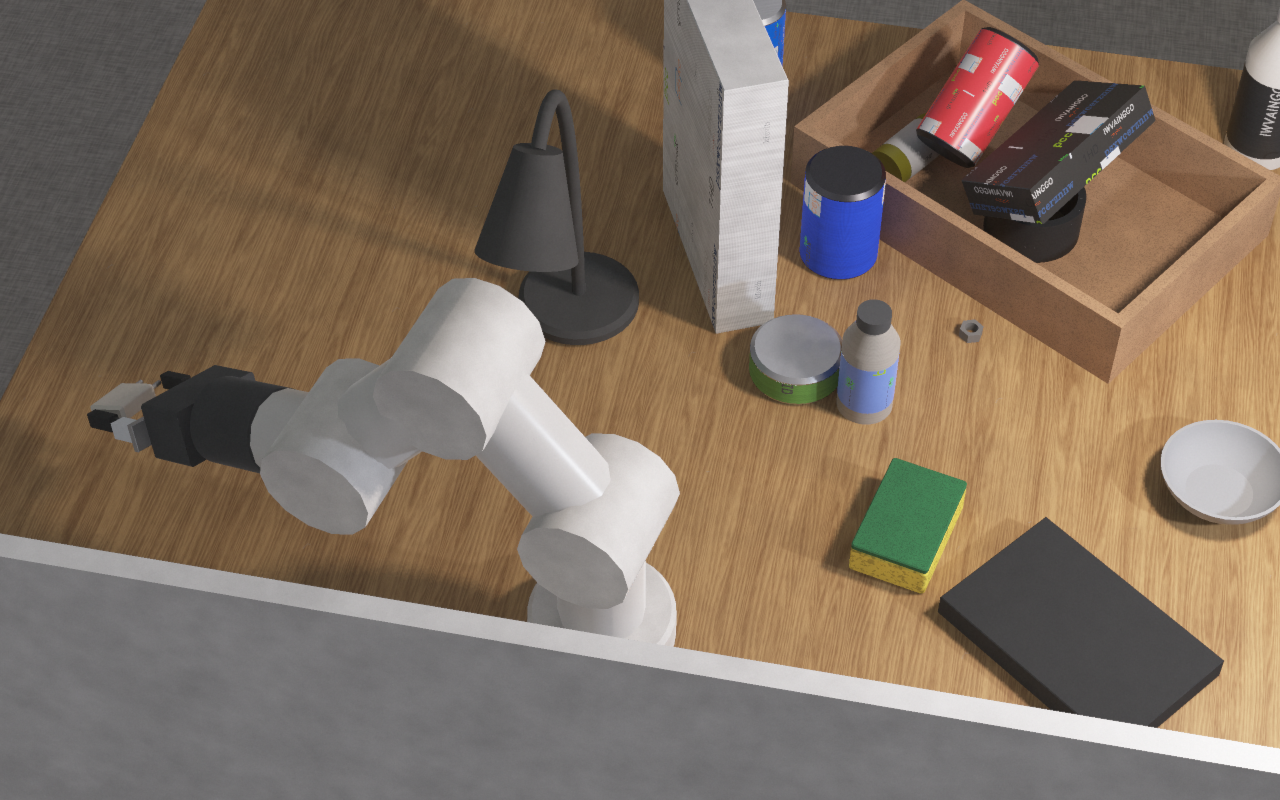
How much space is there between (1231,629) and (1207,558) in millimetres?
73

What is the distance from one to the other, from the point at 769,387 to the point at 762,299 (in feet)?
0.303

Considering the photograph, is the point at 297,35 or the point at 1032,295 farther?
the point at 297,35

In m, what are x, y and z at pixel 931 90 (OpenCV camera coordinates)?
(0.297, -0.315, 2.266)

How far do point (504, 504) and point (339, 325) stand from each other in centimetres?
26.5

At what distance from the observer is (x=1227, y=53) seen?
140.87 inches

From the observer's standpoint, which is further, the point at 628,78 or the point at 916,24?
the point at 916,24

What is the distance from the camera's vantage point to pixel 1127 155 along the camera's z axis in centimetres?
219.0

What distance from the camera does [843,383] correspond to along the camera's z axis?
1.959m

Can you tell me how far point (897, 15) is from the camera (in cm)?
364.2

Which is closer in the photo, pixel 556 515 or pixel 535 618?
pixel 556 515

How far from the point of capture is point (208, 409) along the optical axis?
1.762m

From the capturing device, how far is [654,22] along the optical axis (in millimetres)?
2342

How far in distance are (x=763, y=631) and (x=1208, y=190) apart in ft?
2.182

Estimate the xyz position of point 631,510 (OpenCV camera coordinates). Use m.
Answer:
(-0.006, 0.084, 1.684)

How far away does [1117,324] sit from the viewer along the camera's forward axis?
1.958 meters

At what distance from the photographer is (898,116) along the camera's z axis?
2.241 metres

